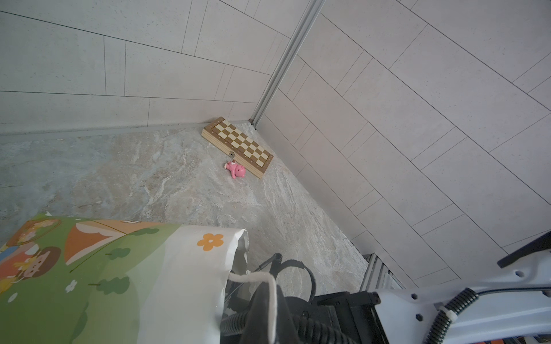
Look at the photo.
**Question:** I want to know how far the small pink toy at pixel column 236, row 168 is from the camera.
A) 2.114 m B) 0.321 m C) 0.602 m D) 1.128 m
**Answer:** C)

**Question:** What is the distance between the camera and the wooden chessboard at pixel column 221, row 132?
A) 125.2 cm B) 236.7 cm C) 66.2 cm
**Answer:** C)

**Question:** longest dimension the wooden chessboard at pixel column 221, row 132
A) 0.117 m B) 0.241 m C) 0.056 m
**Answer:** B)

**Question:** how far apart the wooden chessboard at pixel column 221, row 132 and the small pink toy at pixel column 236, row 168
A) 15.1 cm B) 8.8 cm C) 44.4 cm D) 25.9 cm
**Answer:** A)

